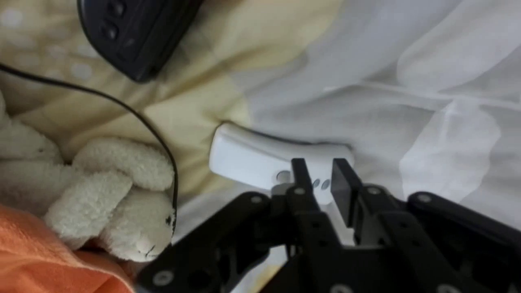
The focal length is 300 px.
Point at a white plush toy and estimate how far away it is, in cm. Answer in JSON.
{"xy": [134, 203], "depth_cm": 24.2}
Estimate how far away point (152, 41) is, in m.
0.191
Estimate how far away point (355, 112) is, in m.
0.260
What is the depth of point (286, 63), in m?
0.230
